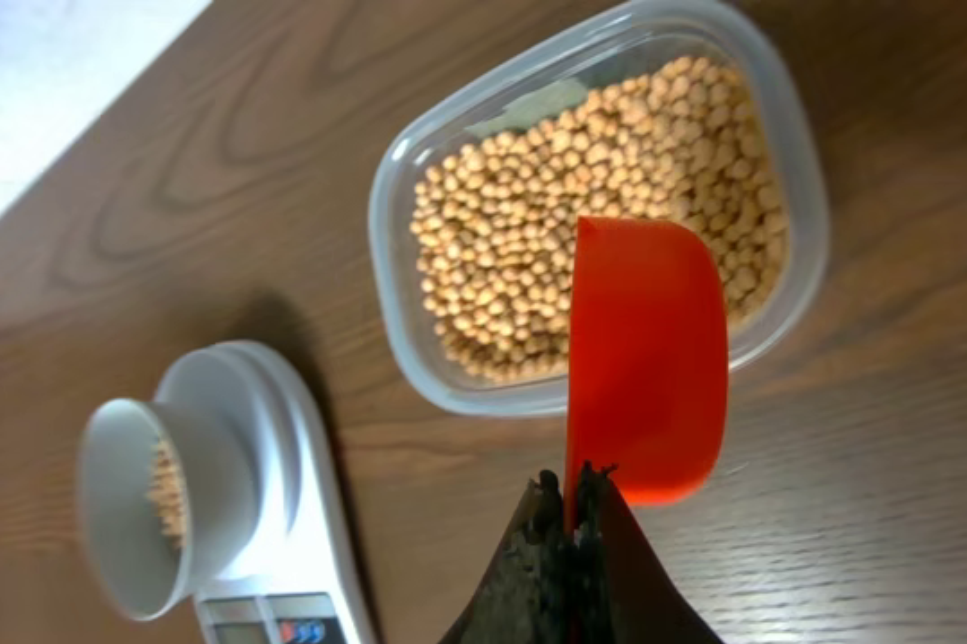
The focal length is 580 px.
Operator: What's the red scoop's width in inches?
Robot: Best guess: 1.2 inches.
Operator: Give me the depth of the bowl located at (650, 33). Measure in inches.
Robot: It's roughly 7.1 inches from the lens.
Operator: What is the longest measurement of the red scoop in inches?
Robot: I make the red scoop about 2.2 inches.
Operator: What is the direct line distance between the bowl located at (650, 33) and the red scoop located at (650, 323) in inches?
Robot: 4.6 inches
